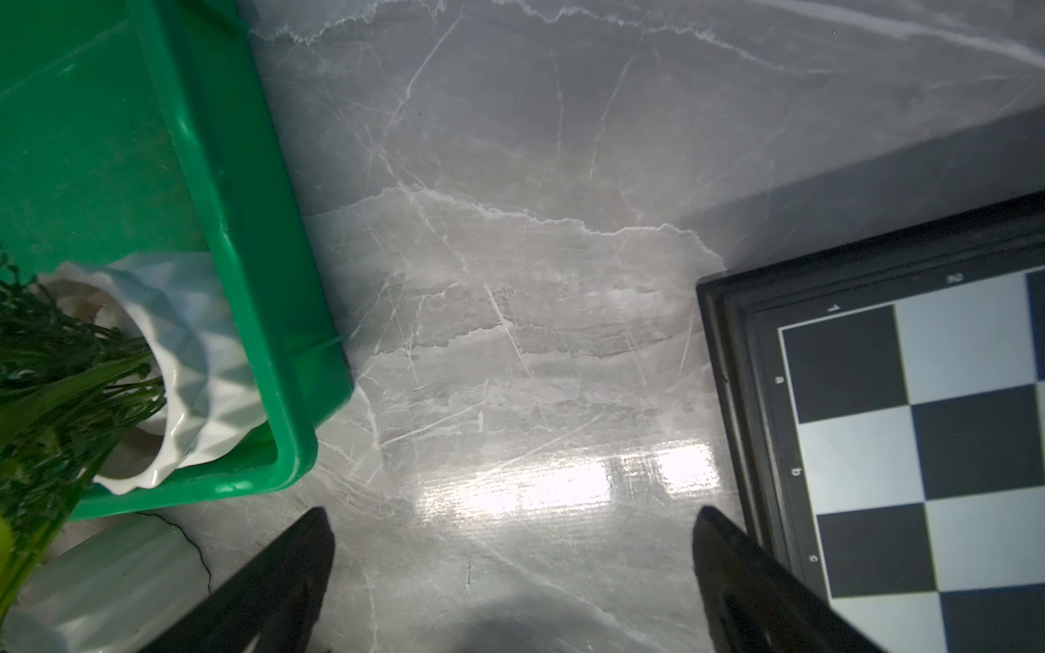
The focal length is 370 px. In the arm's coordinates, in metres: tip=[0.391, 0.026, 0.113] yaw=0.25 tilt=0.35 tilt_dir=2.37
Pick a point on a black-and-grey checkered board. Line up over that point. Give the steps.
Black-and-grey checkered board: at (933, 423)
Where the gripper would land: (551, 390)
Error right in the picture ≈ 0.138 m
Error up in the picture ≈ 0.011 m (measured parallel to the ground, though from here the point appears below the landing spot)
Picture right, in the arm's axes = (cos(yaw), sin(yaw)) = (cos(0.25), sin(0.25)) = (0.969, 0.247)
Picture up, in the arm's axes = (-sin(yaw), cos(yaw)) = (-0.247, 0.969)
Move = error right * picture right + error up * picture up = 0.138 * (0.969, 0.247) + 0.011 * (-0.247, 0.969) = (0.131, 0.045) m
Goal = tip + move = (0.391, 0.026) + (0.131, 0.045) = (0.522, 0.071) m
Length of the move = sqrt(0.131^2 + 0.045^2) = 0.139 m
Lined up before the move (within 0.02 m)? 0.139 >= 0.02, so no
